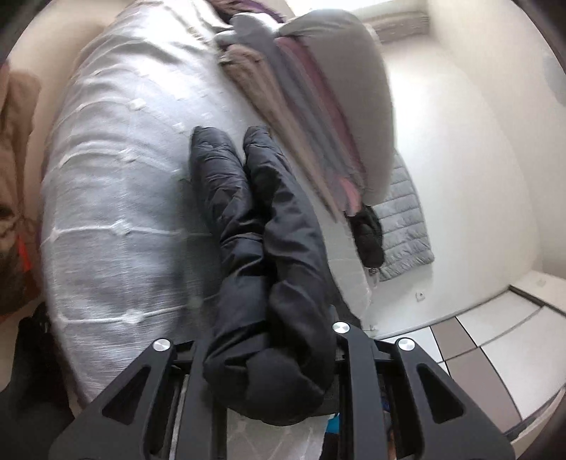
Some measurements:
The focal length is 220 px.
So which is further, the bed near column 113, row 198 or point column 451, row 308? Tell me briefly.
Looks like point column 451, row 308.

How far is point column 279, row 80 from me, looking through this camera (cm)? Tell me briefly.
Looks like 54.1 cm.

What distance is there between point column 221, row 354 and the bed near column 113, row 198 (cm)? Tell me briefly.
Somewhere around 15.7 cm.

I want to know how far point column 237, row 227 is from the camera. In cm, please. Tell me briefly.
Approximately 12.5 cm.

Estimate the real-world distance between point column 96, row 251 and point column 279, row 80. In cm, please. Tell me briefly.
Around 64.0 cm, point to point.

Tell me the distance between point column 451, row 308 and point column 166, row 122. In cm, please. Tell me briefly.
Best guess: 261.0 cm.

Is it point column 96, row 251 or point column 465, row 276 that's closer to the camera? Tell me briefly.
Point column 96, row 251 sits closer.

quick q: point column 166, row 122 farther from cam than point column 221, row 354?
Yes.

